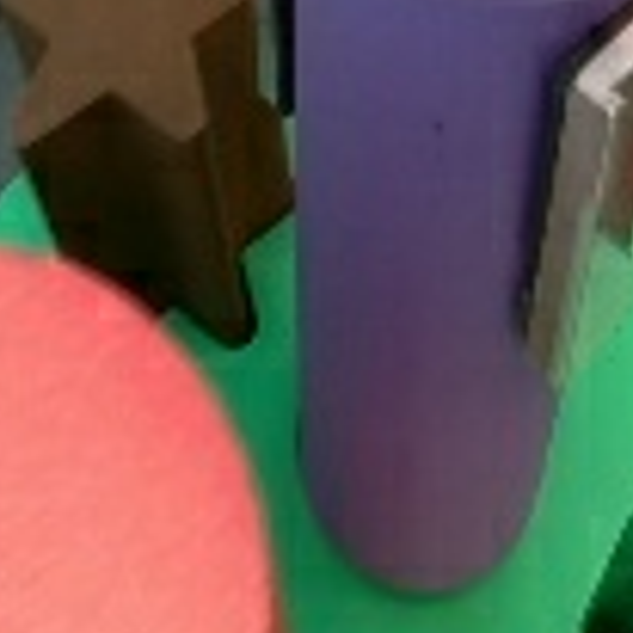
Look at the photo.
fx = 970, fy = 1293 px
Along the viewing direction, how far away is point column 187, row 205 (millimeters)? That's 186 mm.
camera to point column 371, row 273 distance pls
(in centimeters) 14.2 cm, roughly.
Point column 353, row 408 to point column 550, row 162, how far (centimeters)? Best guess: 5.2 cm.
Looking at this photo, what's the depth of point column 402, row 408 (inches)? I'd estimate 6.2 in.
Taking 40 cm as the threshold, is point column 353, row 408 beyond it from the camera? no
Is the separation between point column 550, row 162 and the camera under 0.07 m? no
